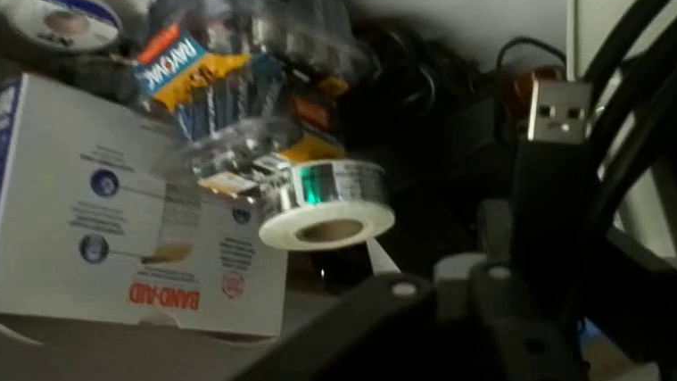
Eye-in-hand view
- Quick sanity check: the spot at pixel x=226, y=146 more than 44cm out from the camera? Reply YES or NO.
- NO
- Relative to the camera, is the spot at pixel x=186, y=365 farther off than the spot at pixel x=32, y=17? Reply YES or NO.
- YES
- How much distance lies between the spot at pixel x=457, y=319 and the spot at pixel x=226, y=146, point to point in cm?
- 17.4cm
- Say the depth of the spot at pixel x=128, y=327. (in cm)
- 31.8cm
